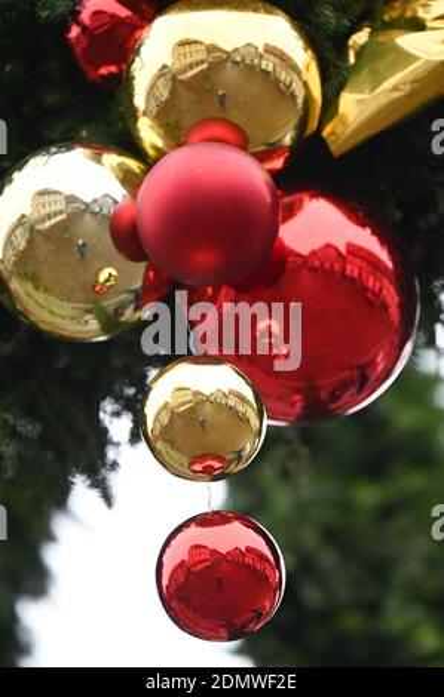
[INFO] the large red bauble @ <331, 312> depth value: 166 centimetres.
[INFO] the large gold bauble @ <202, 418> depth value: 161 centimetres.
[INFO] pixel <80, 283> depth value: 163 centimetres.
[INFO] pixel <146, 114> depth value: 163 centimetres.
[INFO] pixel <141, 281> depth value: 165 centimetres.
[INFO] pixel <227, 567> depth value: 165 centimetres.
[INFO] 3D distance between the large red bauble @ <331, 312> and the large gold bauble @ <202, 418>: 12 centimetres.
